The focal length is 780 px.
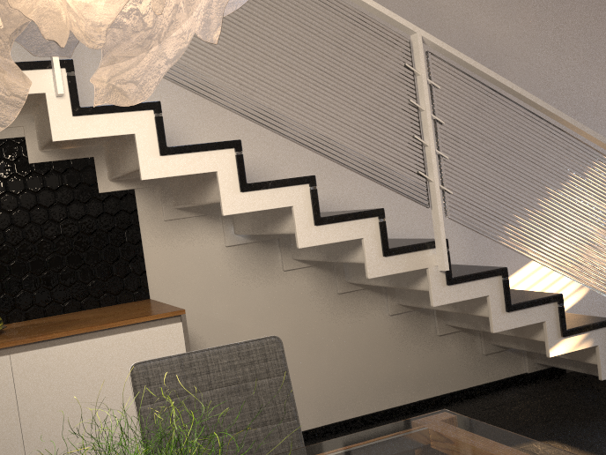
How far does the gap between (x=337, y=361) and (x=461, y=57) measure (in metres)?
1.72

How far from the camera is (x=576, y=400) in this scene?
4.23 m

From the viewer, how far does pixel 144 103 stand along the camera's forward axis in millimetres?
2827

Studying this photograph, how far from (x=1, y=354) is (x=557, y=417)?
271 cm

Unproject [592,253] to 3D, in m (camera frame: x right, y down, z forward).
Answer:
(1.33, 0.12, 3.65)

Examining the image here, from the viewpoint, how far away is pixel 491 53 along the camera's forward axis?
4.60 m

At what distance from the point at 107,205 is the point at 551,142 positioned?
205cm

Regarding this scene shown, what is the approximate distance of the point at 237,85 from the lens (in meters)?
2.93

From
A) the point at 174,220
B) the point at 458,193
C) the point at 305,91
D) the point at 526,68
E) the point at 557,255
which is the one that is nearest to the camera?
the point at 305,91

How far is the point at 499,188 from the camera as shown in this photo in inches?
135

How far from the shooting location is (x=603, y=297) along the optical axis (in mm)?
4948

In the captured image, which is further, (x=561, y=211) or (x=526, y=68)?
(x=526, y=68)

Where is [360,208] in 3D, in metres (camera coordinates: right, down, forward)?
(0.31, -0.10, 4.23)

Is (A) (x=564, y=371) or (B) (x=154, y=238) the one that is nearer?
(B) (x=154, y=238)

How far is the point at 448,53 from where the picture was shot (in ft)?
10.9

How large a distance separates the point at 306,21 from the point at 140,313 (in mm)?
1361

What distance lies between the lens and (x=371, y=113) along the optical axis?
3172 mm

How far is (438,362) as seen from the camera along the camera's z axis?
443 centimetres

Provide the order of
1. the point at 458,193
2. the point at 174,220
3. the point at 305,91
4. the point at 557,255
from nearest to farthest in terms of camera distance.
the point at 305,91, the point at 458,193, the point at 557,255, the point at 174,220

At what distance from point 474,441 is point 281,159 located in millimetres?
2515

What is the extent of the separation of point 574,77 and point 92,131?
3.25m

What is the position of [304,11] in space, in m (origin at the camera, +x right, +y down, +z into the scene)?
(0.00, -0.84, 3.05)

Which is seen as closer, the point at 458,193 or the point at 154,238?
the point at 458,193
